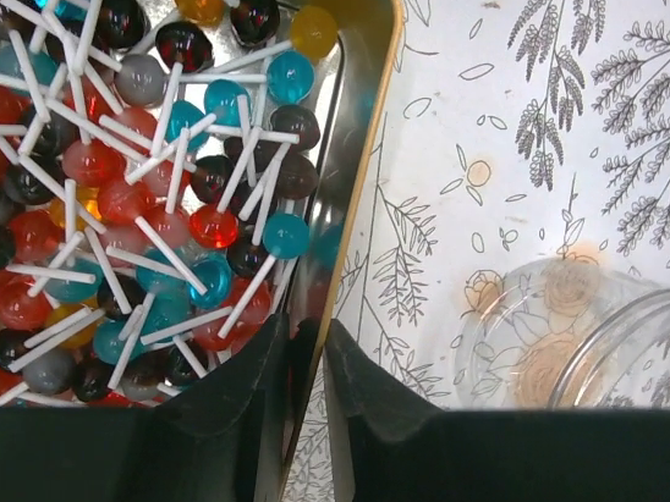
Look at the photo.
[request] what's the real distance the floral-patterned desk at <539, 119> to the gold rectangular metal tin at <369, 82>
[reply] It's about 83 mm.
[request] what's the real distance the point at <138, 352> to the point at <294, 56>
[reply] It's about 97 mm.
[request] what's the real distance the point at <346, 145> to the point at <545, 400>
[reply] It's about 146 mm.
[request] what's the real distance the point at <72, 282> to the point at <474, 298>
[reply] It's about 140 mm.
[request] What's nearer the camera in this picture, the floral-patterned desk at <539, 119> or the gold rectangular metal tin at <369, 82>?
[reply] The gold rectangular metal tin is the nearer one.
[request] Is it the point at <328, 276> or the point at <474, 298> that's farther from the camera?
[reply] The point at <474, 298> is deeper.
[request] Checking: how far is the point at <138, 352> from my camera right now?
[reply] 140 mm.
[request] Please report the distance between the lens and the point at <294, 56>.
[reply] The point at <294, 56> sits about 133 mm away.
